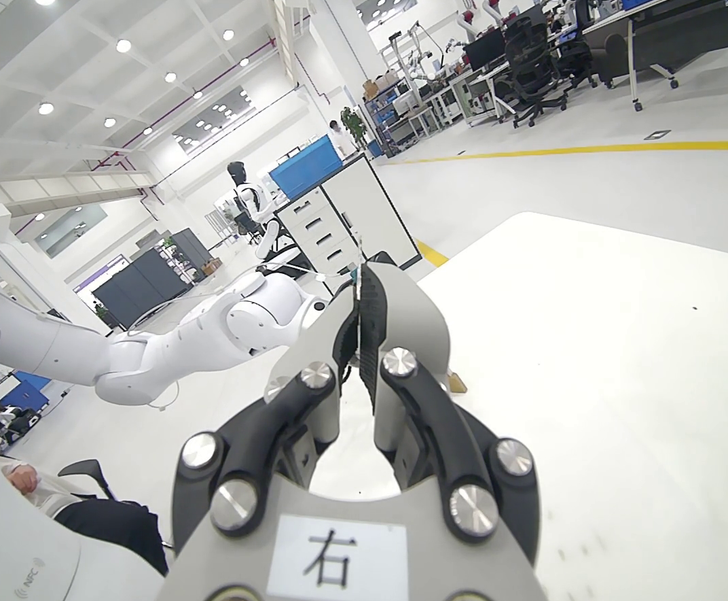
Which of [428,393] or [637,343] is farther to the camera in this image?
[637,343]

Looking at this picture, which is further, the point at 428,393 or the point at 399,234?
the point at 399,234

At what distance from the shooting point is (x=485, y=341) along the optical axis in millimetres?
468

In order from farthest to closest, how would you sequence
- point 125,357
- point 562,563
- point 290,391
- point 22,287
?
point 22,287 → point 125,357 → point 562,563 → point 290,391

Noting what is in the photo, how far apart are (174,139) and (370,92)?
4.212 m

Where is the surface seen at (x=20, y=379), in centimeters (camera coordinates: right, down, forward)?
(-607.2, 143.9, 495.2)

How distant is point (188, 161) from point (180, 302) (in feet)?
10.058

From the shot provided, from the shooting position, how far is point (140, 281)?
5.836m

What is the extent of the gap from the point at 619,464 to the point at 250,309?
0.434 meters

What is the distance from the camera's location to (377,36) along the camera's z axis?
20.151ft

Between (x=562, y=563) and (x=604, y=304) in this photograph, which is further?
(x=604, y=304)

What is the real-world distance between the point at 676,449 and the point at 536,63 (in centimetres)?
503.6

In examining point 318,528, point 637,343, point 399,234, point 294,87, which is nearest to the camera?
point 318,528

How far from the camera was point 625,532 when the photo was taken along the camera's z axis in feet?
0.781

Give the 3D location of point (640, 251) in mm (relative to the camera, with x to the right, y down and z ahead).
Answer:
(375, -67, 437)

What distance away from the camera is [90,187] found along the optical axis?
5773 millimetres

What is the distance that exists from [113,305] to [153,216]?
213.0 cm

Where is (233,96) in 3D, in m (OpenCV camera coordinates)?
(-2.686, -4.296, 6.239)

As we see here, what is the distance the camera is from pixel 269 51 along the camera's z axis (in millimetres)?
6122

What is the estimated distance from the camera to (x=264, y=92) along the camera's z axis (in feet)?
20.912

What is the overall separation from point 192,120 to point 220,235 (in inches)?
97.03

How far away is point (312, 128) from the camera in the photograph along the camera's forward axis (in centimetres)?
664.9

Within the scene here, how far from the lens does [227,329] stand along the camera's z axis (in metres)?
0.472
